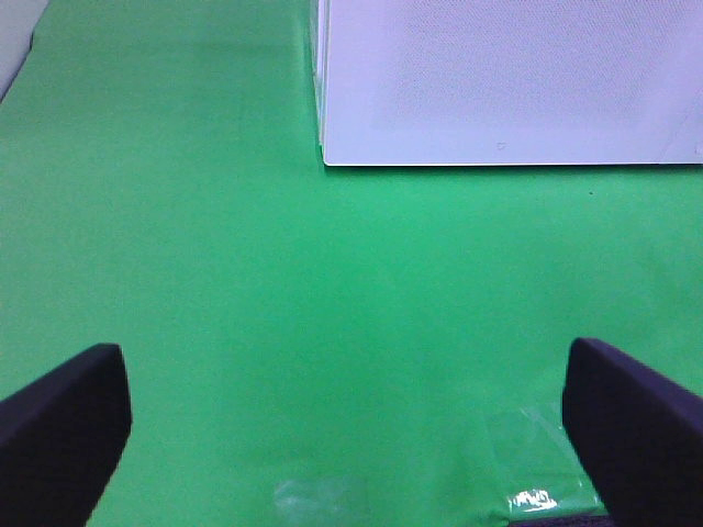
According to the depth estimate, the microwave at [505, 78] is 44.2 cm from the camera.
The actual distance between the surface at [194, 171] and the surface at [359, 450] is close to 29.5 cm.
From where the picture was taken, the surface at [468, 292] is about 43.0 cm away.
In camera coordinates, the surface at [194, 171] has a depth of 50.5 cm.
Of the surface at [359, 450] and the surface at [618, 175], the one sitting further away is the surface at [618, 175].
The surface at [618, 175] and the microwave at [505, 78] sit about 17.6 cm from each other.
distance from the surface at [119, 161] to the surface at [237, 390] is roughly 26.4 cm
